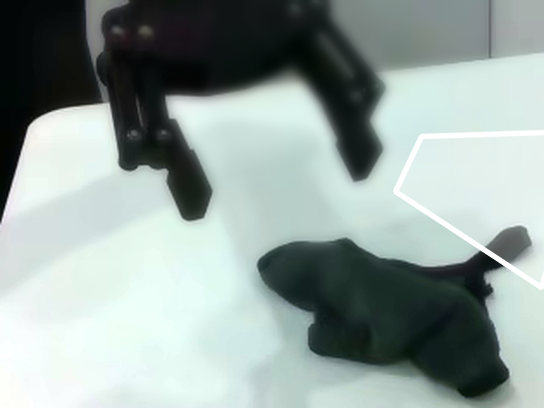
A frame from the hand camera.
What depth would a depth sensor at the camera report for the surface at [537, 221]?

55.8 cm.

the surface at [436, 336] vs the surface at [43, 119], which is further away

The surface at [43, 119].

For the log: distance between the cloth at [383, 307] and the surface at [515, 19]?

119.4 cm.

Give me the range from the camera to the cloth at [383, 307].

45.2 cm.

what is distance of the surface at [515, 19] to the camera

155.8 cm.

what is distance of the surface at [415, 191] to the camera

59.8 cm.

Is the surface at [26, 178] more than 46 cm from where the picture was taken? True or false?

True.

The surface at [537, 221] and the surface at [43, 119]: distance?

35.7 cm.

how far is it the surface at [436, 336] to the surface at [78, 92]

116.9 cm.

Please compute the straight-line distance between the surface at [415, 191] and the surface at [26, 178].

24.4 cm.

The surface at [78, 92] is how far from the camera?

153.7 cm.

